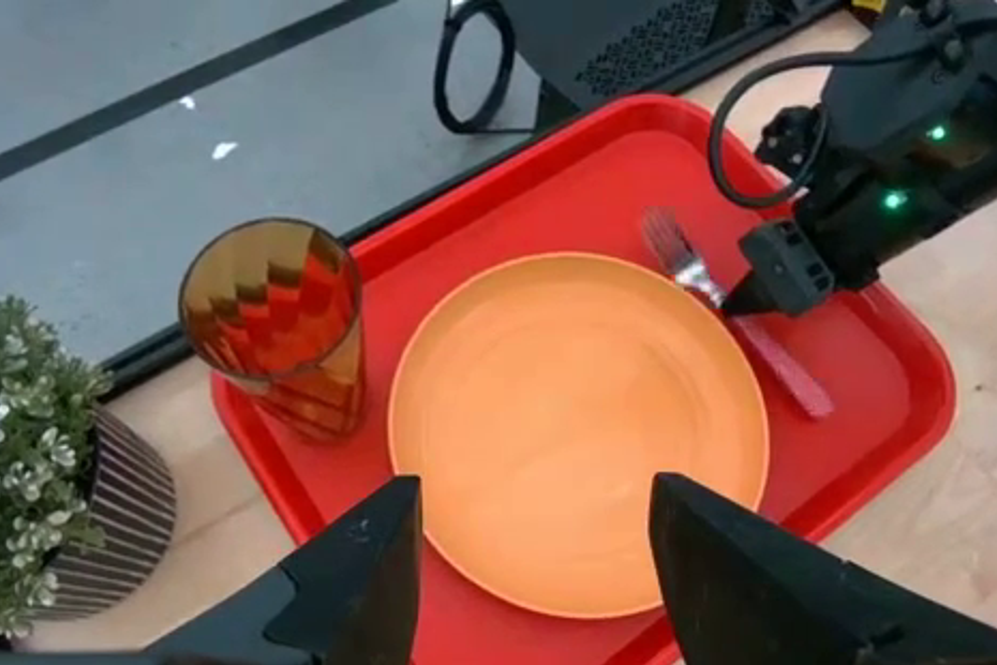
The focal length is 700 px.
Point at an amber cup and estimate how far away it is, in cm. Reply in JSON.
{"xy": [271, 279], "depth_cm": 38.9}
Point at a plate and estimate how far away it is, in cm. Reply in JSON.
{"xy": [577, 387], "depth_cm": 48.9}
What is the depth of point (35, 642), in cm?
42.2
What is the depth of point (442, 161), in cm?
154.1
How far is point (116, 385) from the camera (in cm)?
47.3
